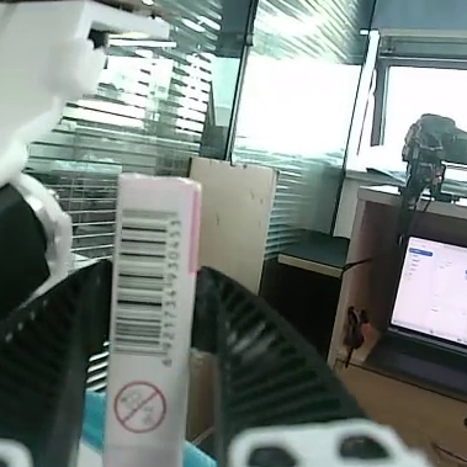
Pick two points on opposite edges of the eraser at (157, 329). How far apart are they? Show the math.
Real size ≈ 1.8 cm
Endpoints: (109, 326), (191, 332)
Apparent size = √((191 − 109)² + (332 − 326)²) = 82 px
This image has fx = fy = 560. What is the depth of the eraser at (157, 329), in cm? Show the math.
Depth = focal length × real size ÷ apparent size = 560 × 1.8 ÷ 82 = 12.3 cm
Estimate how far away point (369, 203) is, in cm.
109.3
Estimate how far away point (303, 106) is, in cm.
157.0
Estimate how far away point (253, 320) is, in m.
0.11
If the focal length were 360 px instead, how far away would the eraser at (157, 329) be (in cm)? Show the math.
Depth = focal length × real size ÷ apparent size = 360 × 1.8 ÷ 82 = 7.9 cm
